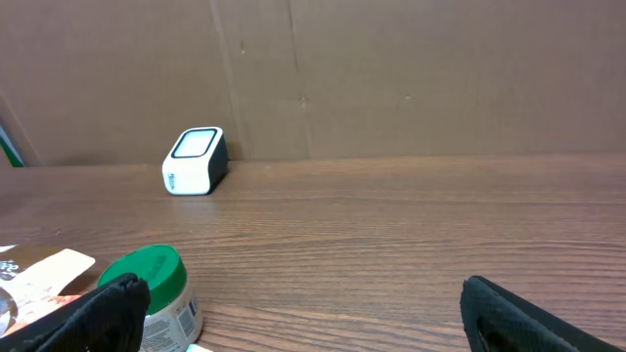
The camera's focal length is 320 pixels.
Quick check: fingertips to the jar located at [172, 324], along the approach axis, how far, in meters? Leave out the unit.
0.115

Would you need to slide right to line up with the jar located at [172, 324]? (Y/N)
N.

